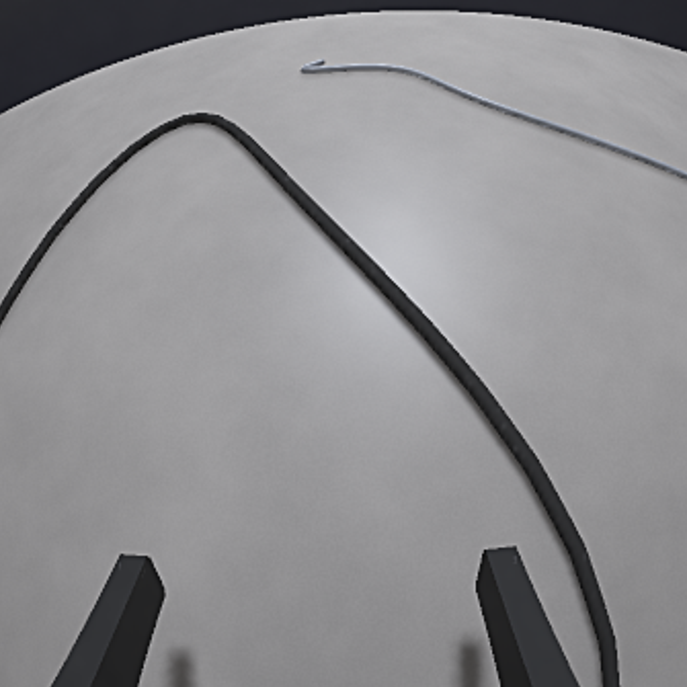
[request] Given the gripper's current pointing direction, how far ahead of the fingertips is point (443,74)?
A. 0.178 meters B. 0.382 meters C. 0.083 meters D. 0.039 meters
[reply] A
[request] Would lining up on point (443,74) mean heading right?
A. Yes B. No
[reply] A
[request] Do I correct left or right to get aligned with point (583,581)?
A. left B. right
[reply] B
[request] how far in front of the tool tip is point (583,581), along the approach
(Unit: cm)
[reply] 0.7 centimeters.
